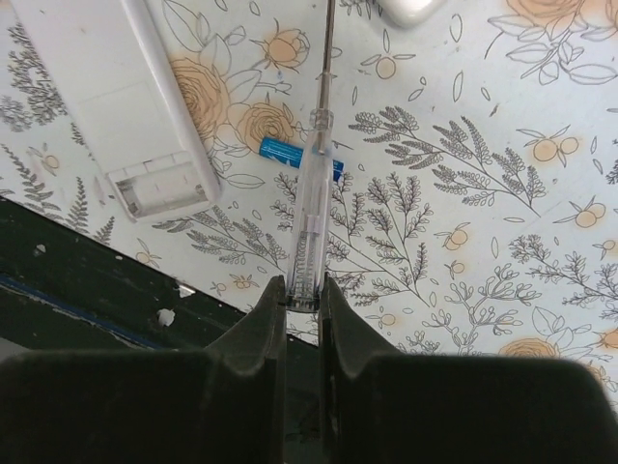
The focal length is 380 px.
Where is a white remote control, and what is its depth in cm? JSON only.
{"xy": [99, 48], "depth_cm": 16.5}
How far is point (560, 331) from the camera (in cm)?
23.6
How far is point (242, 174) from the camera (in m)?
0.206
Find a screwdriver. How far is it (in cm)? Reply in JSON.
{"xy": [310, 231], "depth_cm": 12.7}
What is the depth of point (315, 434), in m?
0.300
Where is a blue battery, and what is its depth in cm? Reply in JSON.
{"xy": [286, 154], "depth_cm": 18.8}
